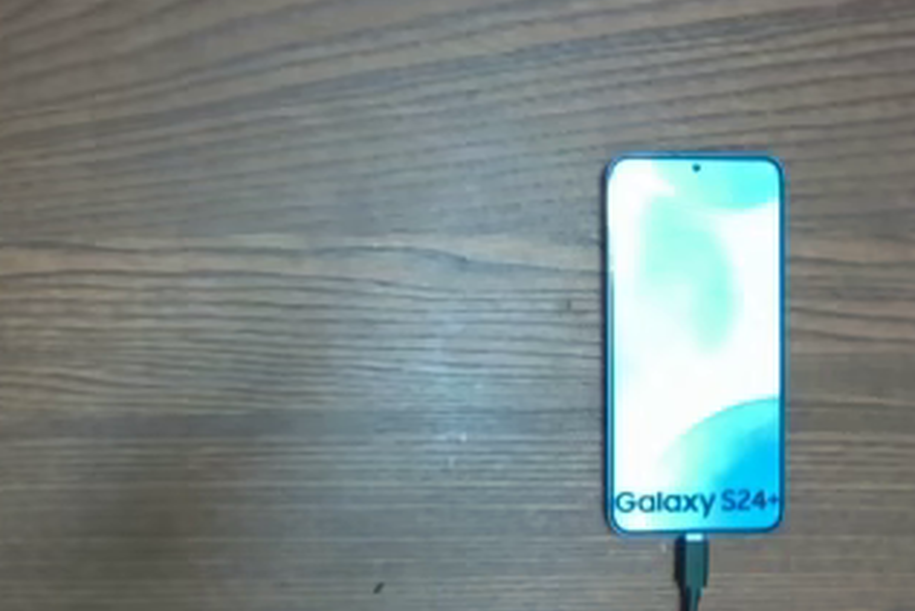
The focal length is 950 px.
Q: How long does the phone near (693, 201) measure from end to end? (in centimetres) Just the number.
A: 15.7
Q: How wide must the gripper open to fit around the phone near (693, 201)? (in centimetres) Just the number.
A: 7.5
